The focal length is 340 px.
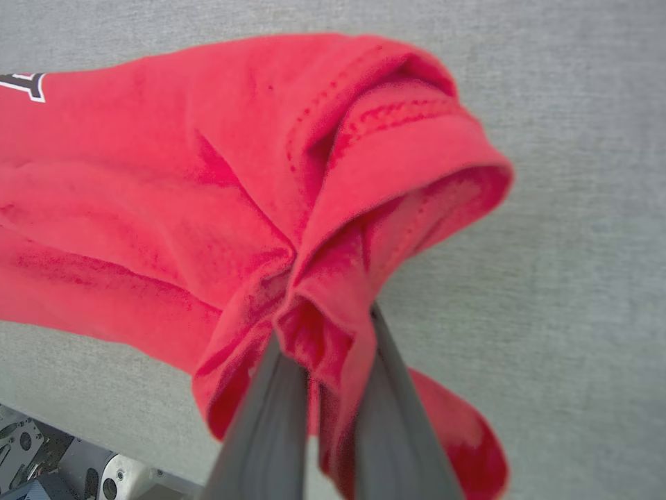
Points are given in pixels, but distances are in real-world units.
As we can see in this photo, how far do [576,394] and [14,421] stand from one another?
2.149ft

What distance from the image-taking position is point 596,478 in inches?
4.68

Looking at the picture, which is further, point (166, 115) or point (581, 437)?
point (166, 115)

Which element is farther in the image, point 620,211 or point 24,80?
point 24,80

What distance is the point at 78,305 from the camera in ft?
0.57

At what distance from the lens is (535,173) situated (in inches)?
4.85

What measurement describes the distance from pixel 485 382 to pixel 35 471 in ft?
2.03

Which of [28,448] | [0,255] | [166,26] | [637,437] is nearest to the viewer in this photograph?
[637,437]

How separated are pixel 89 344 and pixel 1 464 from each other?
1.648 ft

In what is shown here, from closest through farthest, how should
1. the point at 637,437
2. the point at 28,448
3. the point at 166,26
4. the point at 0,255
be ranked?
the point at 637,437 < the point at 166,26 < the point at 0,255 < the point at 28,448

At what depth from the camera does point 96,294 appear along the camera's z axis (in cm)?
17.3

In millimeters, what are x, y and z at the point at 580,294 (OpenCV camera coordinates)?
(87, 16, 120)

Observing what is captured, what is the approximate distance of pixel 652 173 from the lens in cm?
11.5

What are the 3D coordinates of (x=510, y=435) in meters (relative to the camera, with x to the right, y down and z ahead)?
(0.066, 0.069, 0.126)

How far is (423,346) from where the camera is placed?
0.13 metres

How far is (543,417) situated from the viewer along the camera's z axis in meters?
0.12

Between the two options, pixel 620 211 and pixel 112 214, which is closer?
pixel 620 211

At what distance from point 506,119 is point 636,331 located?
0.09m

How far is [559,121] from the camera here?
12.2 centimetres

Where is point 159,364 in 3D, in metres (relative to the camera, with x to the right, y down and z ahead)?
(-0.086, 0.056, 0.166)

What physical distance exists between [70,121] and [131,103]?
0.134 ft

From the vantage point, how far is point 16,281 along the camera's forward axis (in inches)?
7.31

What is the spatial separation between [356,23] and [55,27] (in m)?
0.18
